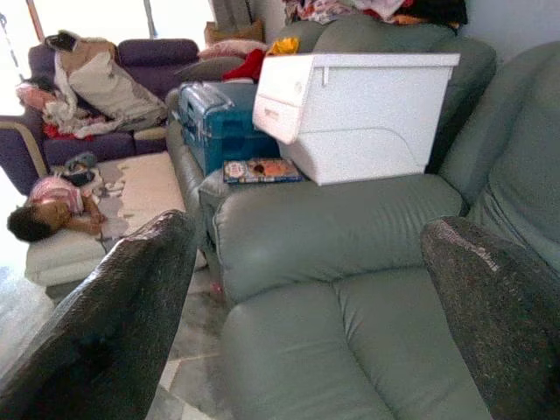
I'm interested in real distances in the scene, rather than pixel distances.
The point at (530, 290) to the point at (539, 365), how far? The point at (530, 290) and the point at (539, 365) are 13 mm apart.
How much more remote from the camera is the point at (44, 262) than the point at (539, 365)? The difference in camera distance, the point at (44, 262) minus the point at (539, 365), is 1172 mm.
Distance from camera: which is greater, the point at (530, 290) or the point at (273, 255)? Between the point at (530, 290) and the point at (273, 255), the object deeper in the scene is the point at (273, 255).
i need the depth for the point at (143, 376) The distance between the lens and the point at (143, 376) is 67 mm.
What's the distance from my viewpoint to the point at (287, 301)? In this image, the depth of the point at (287, 301) is roughly 727 mm.
What is the distance between the camera and the point at (444, 291)? The depth at the point at (444, 291) is 90 mm.
